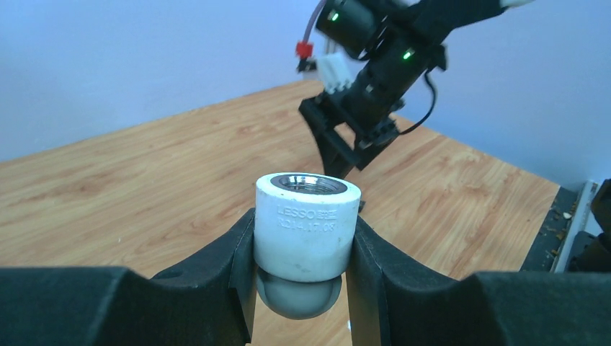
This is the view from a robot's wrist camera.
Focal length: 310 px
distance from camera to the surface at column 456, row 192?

It's roughly 0.57 metres from the lens.

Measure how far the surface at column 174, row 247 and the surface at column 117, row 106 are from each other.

0.37 metres or so.

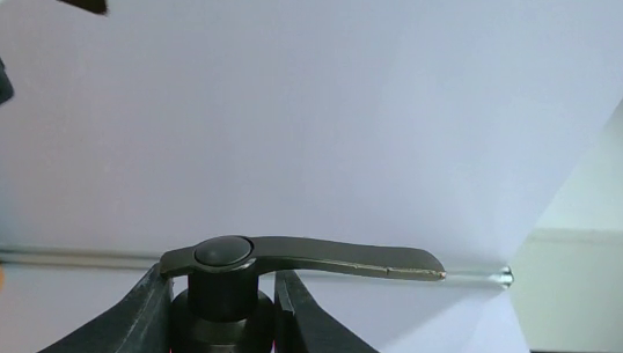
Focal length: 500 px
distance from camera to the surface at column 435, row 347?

It's roughly 0.83 metres from the lens.

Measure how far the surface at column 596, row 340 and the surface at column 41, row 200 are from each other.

1.53 metres or so.

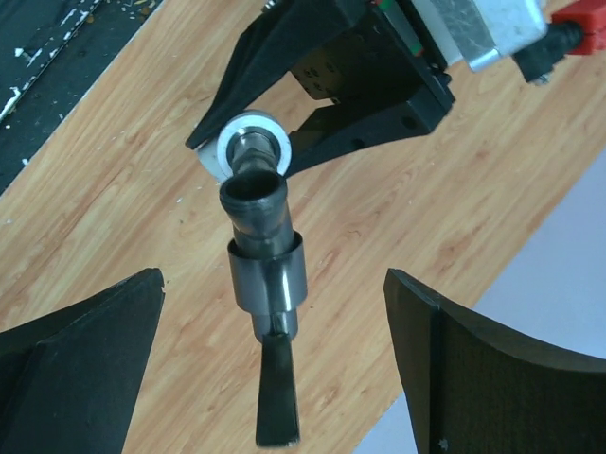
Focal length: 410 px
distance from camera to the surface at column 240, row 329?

It's roughly 0.55 metres from the lens.

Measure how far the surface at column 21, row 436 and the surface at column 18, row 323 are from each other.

0.44 metres or so.

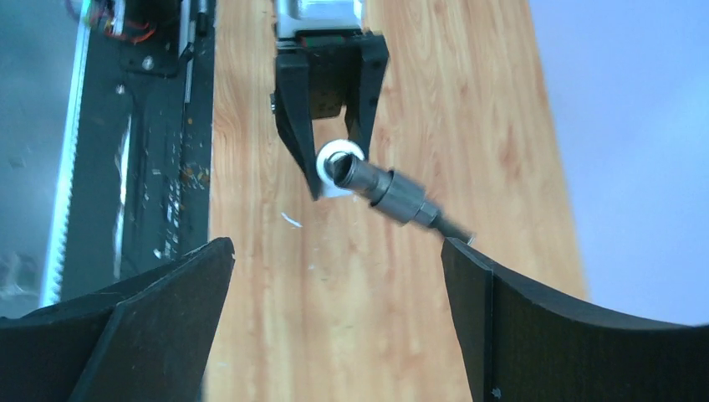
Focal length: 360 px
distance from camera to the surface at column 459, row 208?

It's roughly 0.63 metres from the lens.

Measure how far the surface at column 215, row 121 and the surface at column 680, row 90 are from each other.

0.74 metres or so.

